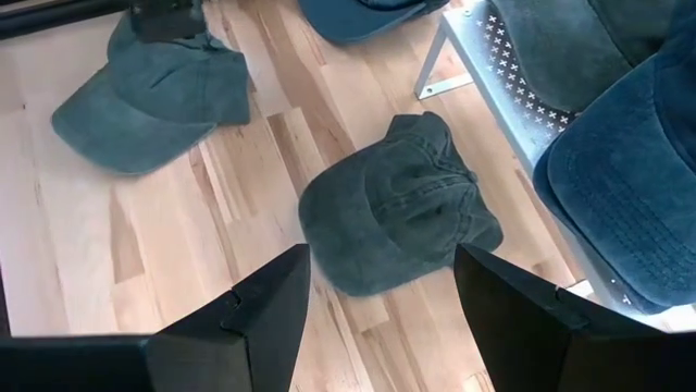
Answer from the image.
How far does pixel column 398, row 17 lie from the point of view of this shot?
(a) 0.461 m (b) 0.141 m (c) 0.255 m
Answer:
a
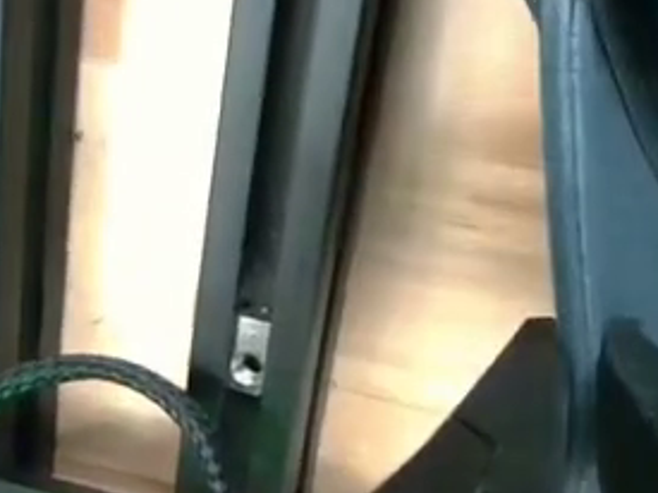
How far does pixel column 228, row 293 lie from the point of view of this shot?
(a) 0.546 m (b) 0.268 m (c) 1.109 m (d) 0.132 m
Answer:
d
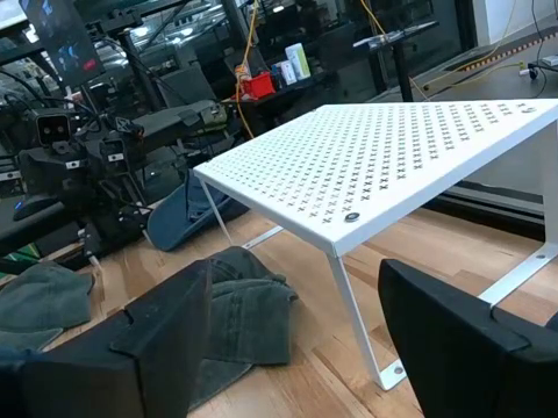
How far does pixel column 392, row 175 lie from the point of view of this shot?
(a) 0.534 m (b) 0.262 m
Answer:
b
